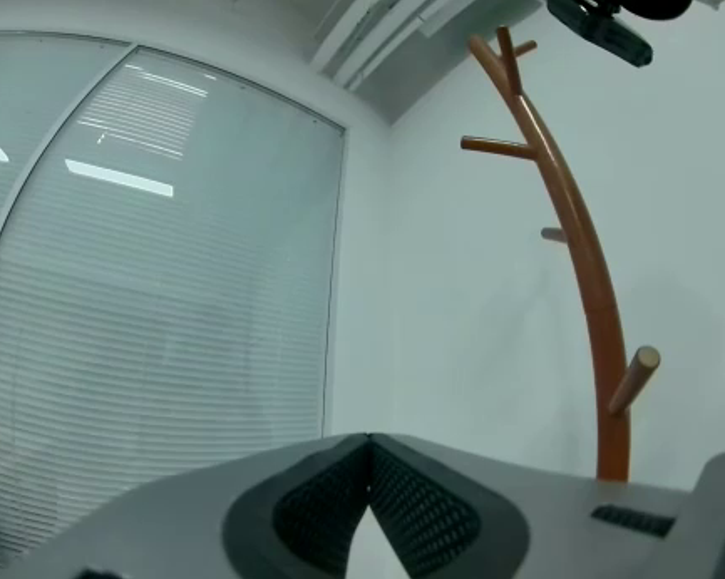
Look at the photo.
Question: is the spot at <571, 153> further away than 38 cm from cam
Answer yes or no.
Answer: Yes

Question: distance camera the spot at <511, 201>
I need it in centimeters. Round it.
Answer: 64 cm

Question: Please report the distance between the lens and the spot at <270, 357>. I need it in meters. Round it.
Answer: 0.59 m

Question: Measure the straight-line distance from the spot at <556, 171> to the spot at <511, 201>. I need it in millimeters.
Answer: 559 mm

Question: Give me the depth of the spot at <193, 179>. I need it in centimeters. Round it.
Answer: 56 cm

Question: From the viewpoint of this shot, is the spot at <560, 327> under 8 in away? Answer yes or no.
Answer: No

